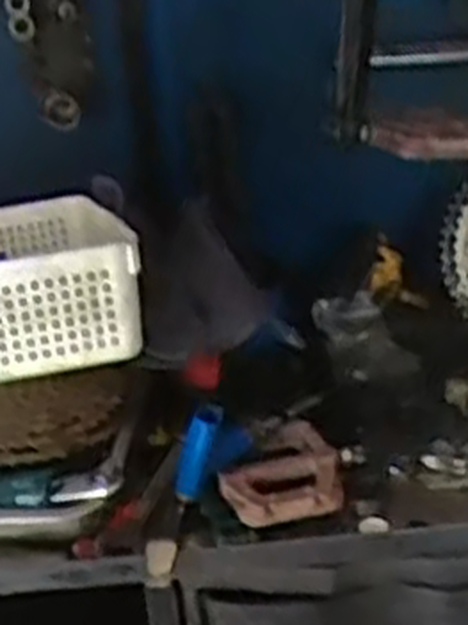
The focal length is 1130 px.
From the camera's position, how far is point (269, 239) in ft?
4.156

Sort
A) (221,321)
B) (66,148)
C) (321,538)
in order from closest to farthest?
(321,538) → (221,321) → (66,148)

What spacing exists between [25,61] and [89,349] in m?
0.375

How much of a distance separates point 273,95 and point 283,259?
23.7cm

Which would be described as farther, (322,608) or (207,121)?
(207,121)

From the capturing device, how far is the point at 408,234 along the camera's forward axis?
114.1 centimetres

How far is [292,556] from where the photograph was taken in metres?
0.878

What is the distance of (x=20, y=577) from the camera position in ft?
2.835

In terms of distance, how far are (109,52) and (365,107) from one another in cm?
30.3

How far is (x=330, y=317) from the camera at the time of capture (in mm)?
1138

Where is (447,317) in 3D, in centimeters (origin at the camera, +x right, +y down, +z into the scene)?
(21.3, 0.6, 113.5)

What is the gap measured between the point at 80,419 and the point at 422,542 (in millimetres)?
284

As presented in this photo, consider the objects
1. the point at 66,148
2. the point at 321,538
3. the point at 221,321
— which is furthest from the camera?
the point at 66,148

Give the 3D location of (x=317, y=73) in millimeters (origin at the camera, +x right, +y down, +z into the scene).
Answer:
(75, -211, 1036)

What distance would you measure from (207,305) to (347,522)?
22.1 cm

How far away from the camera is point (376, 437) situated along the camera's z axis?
103.9 cm

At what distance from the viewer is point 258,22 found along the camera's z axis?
1.032 meters

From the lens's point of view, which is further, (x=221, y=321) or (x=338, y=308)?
(x=338, y=308)

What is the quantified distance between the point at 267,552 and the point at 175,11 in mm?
514

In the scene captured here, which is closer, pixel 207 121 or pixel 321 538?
pixel 321 538

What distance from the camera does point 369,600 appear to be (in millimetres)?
917

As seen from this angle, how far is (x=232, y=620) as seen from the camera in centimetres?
93.2

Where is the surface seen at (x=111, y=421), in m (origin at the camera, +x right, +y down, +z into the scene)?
(-0.098, 0.087, 0.898)
